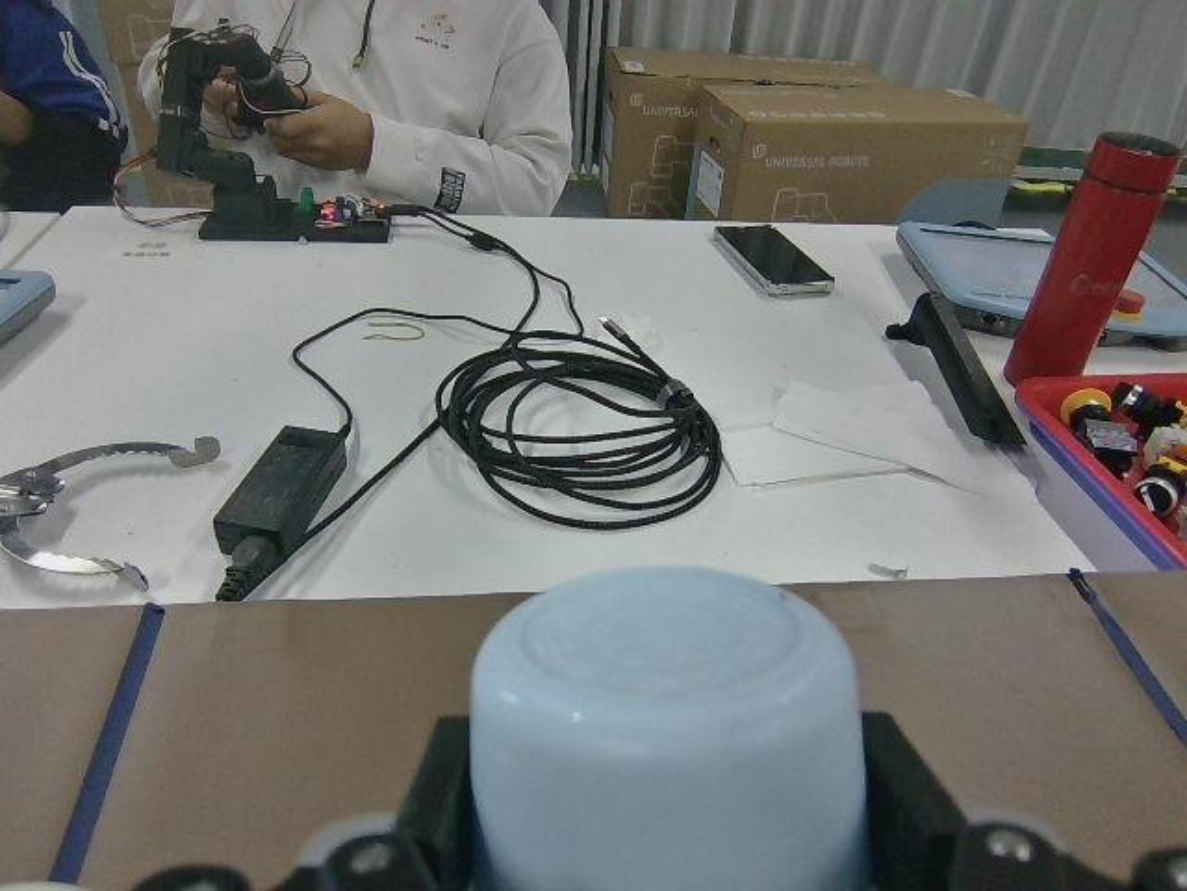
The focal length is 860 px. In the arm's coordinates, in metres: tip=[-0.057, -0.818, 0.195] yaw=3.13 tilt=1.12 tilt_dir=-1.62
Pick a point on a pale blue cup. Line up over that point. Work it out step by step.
Pale blue cup: pixel (668, 713)
Where the gripper would land: (660, 756)
Gap right in the image ≈ -0.006 m
Gap up in the image ≈ -0.025 m (measured in the arm's xy plane; from this camera angle, the point appears above the landing spot)
Image right, in the arm's axes = (cos(yaw), sin(yaw)) = (cos(3.13), sin(3.13)) = (-1.000, 0.012)
Image up, in the arm's axes = (-sin(yaw), cos(yaw)) = (-0.012, -1.000)
Move = gap right × image right + gap up × image up = -0.006 × (-1.000, 0.012) + (-0.025) × (-0.012, -1.000) = (0.006, 0.025) m
Target = tip + move = (-0.057, -0.818) + (0.006, 0.025) = (-0.051, -0.793) m
Length of the move = √(0.006² + 0.025²) = 0.026 m
Lined up before the move (within 0.02 m)? 0.026 ≥ 0.02, so no
